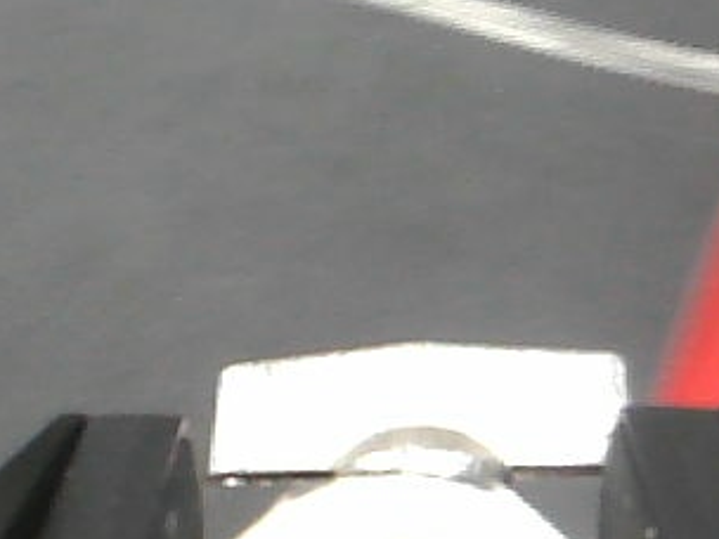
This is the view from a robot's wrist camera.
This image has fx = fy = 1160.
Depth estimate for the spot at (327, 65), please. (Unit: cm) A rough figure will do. 65cm
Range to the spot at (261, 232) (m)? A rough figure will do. 0.58m
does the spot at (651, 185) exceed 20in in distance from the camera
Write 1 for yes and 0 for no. 1
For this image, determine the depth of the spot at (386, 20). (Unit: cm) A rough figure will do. 68cm
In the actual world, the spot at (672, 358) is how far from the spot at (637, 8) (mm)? 210mm
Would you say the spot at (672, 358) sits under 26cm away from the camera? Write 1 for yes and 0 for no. 0
